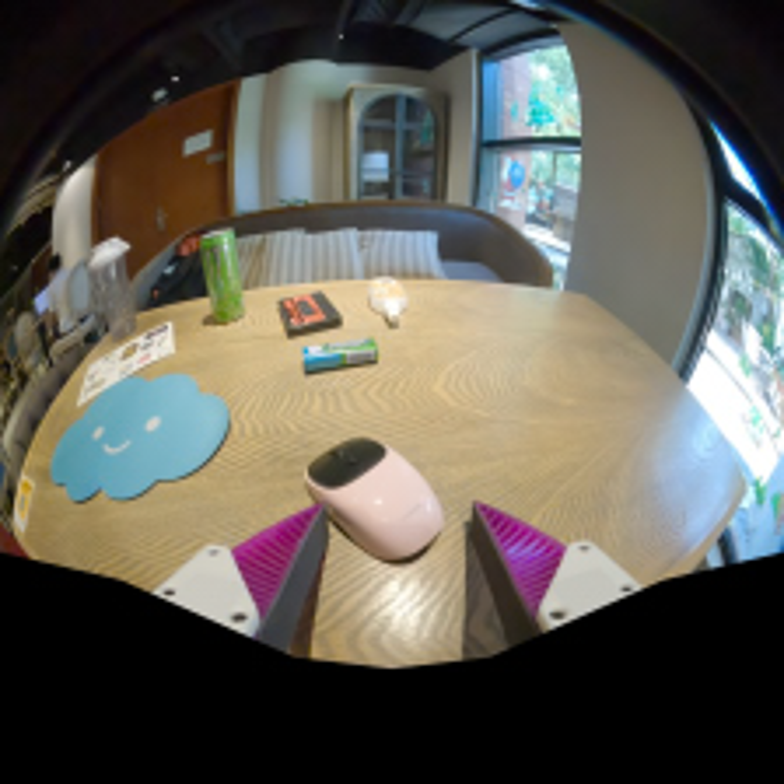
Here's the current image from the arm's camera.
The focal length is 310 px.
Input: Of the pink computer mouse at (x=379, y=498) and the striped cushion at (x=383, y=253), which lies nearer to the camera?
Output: The pink computer mouse.
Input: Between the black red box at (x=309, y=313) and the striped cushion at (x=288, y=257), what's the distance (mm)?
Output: 872 mm.
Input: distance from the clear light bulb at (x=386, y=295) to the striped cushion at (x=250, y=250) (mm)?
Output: 1136 mm.
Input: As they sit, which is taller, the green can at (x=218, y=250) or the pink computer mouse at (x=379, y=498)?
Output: The green can.
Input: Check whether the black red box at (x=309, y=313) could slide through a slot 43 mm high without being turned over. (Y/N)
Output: Y.
